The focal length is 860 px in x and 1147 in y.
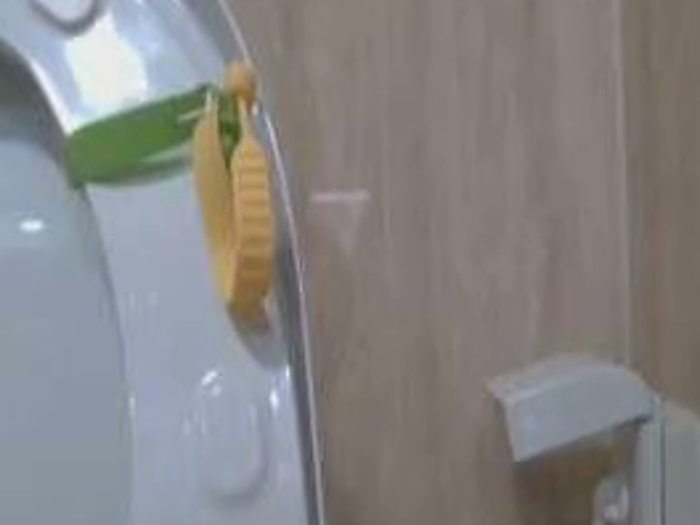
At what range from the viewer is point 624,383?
59.4 cm

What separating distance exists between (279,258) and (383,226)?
31.5cm

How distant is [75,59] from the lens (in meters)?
0.45

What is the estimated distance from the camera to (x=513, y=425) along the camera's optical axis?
0.61 m

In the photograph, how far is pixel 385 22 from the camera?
28.46 inches

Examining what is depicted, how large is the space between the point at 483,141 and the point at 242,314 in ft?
1.20

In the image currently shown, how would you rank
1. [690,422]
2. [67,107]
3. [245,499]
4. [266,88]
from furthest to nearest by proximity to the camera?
1. [266,88]
2. [690,422]
3. [67,107]
4. [245,499]

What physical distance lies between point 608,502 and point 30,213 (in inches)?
17.24

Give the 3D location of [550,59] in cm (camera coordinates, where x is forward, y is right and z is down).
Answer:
(71.3, 16.8, -12.7)

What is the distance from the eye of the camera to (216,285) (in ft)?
1.32

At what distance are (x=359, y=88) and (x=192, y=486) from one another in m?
0.40

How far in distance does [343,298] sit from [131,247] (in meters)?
0.30

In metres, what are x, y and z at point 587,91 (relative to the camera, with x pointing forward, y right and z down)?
(0.708, 0.199, -0.107)

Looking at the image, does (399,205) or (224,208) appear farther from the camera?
(399,205)

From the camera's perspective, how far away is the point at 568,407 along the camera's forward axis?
1.995 ft

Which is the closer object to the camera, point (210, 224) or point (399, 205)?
point (210, 224)

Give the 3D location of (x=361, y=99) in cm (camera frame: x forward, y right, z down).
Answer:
(71.6, 1.2, -10.0)

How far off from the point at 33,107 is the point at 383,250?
0.987 ft

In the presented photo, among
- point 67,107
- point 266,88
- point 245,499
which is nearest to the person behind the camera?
point 245,499

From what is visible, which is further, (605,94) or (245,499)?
(605,94)

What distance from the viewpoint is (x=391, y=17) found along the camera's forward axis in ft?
2.37

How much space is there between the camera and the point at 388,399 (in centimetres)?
69.3

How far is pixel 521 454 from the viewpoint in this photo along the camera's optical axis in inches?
23.84
